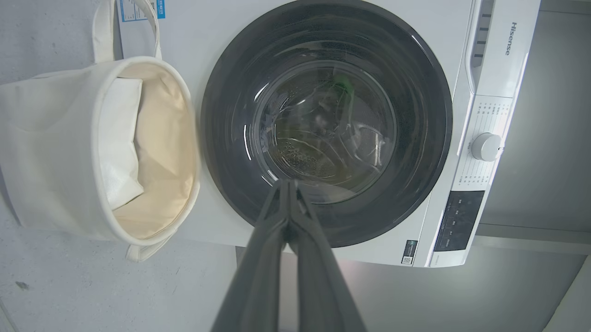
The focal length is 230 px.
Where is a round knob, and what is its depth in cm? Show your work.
Position in the image: (485, 146)
Endpoints: (471, 142), (499, 150)
Apparent size = √((499 − 471)² + (150 − 142)²) = 29 px
Real size ≈ 5.3 cm
Distance from the camera = focal length × real size ÷ apparent size = 230 × 5.3 ÷ 29 = 42.0 cm
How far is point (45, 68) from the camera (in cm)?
36.7
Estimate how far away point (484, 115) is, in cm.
43.5
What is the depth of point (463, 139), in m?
0.46
